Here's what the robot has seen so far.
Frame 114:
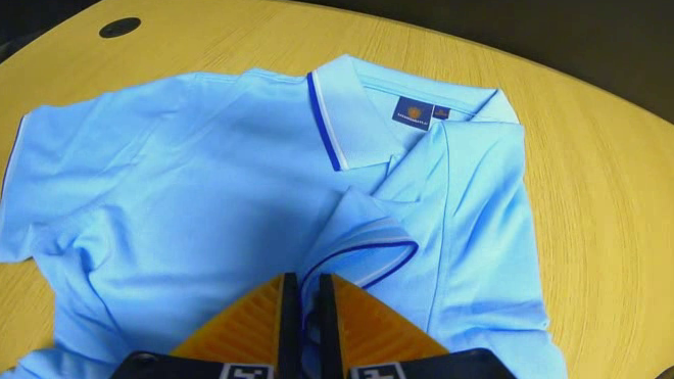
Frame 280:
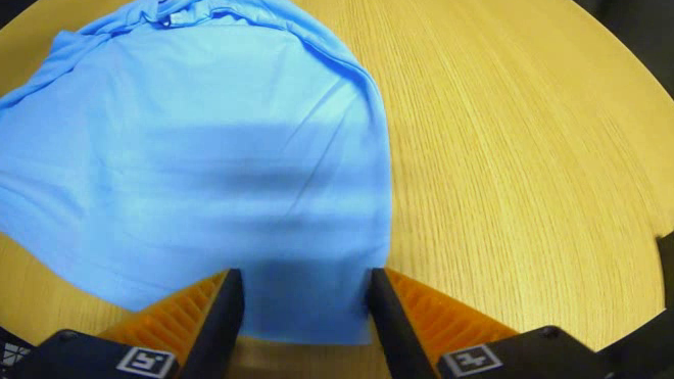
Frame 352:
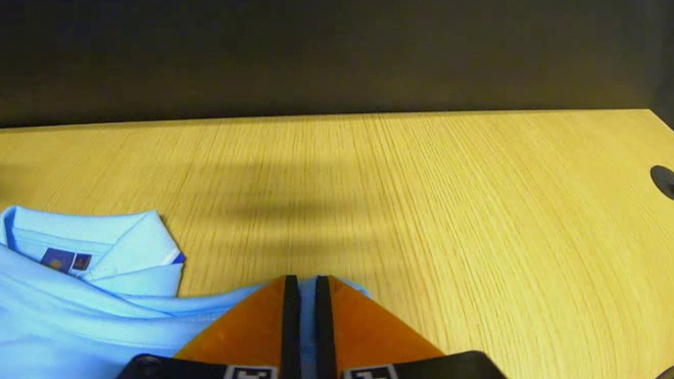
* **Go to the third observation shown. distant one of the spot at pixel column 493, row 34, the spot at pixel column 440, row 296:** The spot at pixel column 493, row 34.
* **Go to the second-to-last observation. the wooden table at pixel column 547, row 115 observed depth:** 22.5 cm.
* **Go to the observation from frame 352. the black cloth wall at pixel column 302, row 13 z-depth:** 16.7 cm.
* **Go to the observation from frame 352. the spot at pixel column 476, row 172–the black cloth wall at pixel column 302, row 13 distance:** 17.2 cm.
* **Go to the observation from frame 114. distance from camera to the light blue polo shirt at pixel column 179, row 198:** 17.4 cm.
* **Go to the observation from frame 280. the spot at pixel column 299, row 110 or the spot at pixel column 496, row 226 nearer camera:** The spot at pixel column 496, row 226.
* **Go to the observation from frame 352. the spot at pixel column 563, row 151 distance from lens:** 24.3 cm.
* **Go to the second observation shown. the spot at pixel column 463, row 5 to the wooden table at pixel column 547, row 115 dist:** 21.0 cm.
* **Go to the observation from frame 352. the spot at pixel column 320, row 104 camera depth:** 24.8 cm.
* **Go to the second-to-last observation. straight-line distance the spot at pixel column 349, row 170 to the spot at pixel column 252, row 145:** 6.5 cm.
